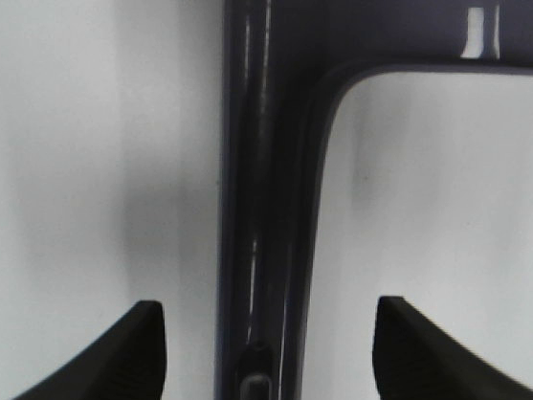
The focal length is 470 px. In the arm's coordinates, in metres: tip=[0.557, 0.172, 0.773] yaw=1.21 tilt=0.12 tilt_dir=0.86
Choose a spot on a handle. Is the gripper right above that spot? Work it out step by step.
Handle: at (263, 238)
Where the gripper would land: (250, 247)
Error right in the picture ≈ 0.005 m
Error up in the picture ≈ 0.003 m
Picture right, in the arm's axes = (cos(yaw), sin(yaw)) = (cos(1.21), sin(1.21)) = (0.353, 0.936)
Picture up, in the arm's axes = (-sin(yaw), cos(yaw)) = (-0.936, 0.353)
Move = error right · picture right + error up · picture up = 0.005 · (0.353, 0.936) + 0.003 · (-0.936, 0.353) = (-0.001, 0.006) m
Goal = tip + move = (0.557, 0.172) + (-0.001, 0.006) = (0.556, 0.178) m
Length of the move = √((-0.001)² + 0.006²) = 0.006 m
Lined up (within 0.02 m)? 0.006 < 0.02, so yes
